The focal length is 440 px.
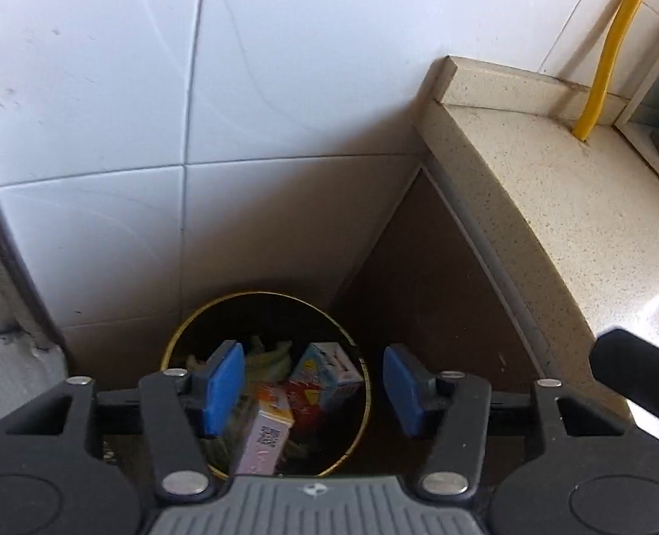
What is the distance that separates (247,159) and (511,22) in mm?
248

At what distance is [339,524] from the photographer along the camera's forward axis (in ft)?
0.177

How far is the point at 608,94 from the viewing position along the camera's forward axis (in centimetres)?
42.4

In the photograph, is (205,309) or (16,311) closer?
(16,311)

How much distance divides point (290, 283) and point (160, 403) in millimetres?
451

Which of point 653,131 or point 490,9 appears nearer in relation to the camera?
point 490,9

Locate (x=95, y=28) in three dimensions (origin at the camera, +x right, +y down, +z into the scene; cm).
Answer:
(-13.4, -13.7, 20.4)

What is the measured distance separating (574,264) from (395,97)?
191 millimetres

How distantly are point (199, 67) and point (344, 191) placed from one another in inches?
7.81

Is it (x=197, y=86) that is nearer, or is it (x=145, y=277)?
(x=197, y=86)

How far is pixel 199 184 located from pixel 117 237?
0.091 meters

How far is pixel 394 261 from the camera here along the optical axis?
48.0 cm

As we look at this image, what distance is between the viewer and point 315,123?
0.336 metres

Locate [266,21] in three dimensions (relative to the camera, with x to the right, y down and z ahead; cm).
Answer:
(-3.8, -15.3, 24.6)

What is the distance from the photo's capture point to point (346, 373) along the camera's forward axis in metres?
0.464

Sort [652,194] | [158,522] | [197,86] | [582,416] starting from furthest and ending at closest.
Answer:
[652,194] > [197,86] > [582,416] > [158,522]

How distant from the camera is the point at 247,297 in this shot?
48.8 cm

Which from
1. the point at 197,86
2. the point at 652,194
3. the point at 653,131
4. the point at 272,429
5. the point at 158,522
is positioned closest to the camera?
the point at 158,522

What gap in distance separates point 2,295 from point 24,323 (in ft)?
0.119

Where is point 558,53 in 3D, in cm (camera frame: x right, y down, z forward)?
(22.2, -20.1, 34.9)

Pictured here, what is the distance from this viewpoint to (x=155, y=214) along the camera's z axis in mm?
354

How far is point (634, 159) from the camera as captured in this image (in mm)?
427

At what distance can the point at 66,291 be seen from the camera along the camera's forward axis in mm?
389
